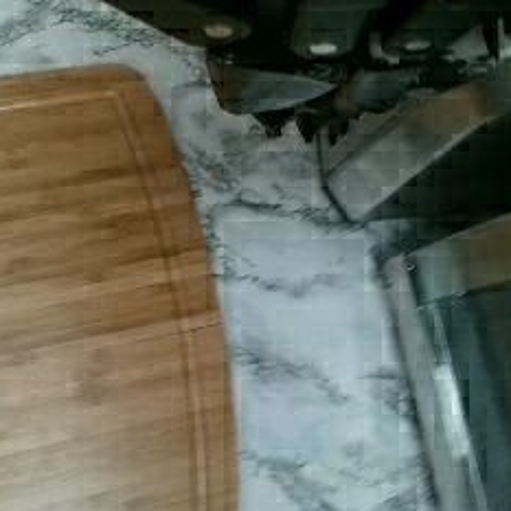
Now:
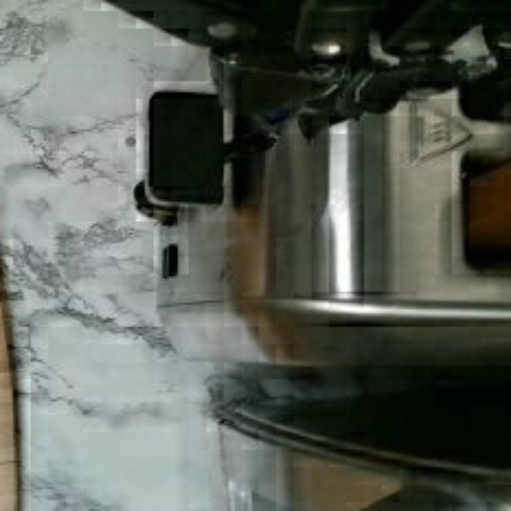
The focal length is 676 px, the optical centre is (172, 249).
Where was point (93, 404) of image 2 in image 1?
[274, 279]
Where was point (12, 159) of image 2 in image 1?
[175, 80]
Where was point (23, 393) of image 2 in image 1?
[213, 275]
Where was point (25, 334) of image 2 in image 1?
[208, 225]
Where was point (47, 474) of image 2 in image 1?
[244, 342]
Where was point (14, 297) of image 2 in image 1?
[195, 194]
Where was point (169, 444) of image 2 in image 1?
[347, 308]
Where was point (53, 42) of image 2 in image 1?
out of view
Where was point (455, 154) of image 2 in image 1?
out of view
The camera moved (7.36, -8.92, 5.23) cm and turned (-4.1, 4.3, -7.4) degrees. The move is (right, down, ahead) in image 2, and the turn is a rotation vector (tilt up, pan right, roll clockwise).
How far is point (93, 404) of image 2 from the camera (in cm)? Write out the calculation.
In image 1: (274, 279)
Lens distortion: small
Without the rotation = (274, 279) rotated by (4.1, -4.3, 7.4) degrees = (221, 240)
Shift in y = 240 - 404 = -164 px
Pixels from centre = 240 - 249 = -9 px
Depth = (focal length * move down - pixels from centre * move ahead) / shift = (676 * (-8.92) - (-9) * 5.23) / (-164) = (-6029.92 - (-47.07)) / (-164) = -5982.85 / (-164) = 36.5 cm
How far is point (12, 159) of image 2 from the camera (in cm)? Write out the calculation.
In image 1: (175, 80)
Lens distortion: small
Without the rotation = (175, 80) rotated by (4.1, -4.3, 7.4) degrees = (149, 26)
Shift in x = 149 - 12 = 137 px
Pixels from centre = 149 - 172 = -23 px
Depth = (focal length * move right - pixels from centre * move ahead) / shift = (676 * 7.36 - (-23) * 5.23) / 137 = (4975.36 - (-120.29)) / 137 = 5095.65 / 137 = 37.2 cm
